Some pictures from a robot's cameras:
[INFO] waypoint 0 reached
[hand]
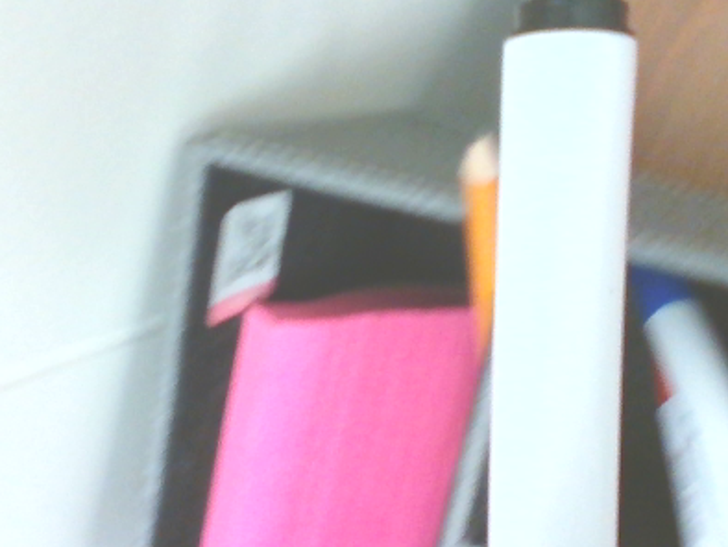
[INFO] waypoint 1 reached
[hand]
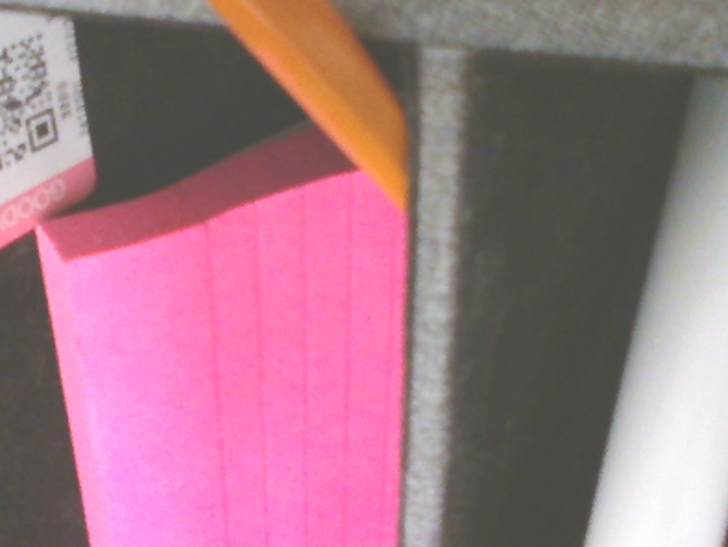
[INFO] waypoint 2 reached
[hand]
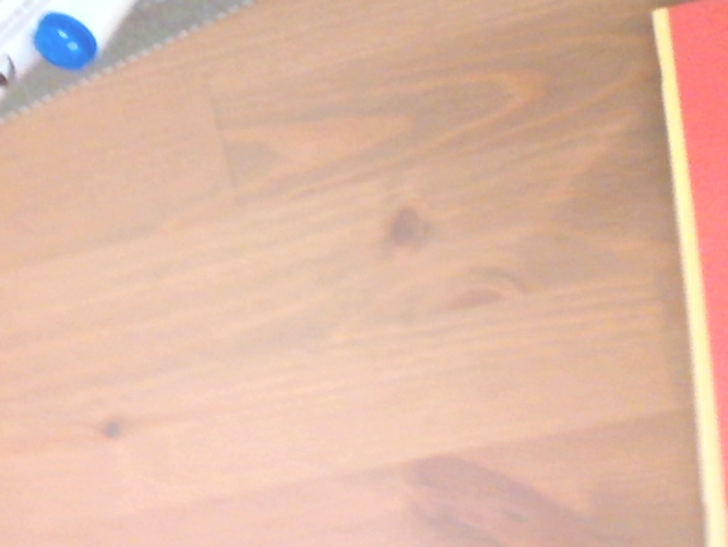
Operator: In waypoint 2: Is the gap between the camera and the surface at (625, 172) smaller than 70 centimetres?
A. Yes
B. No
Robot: A
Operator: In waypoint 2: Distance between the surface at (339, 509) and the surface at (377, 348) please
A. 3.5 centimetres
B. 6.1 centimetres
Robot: B
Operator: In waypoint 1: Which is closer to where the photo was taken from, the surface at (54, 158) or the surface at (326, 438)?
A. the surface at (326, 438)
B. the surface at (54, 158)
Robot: B
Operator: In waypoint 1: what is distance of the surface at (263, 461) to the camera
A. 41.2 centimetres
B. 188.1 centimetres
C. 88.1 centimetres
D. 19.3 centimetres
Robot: D
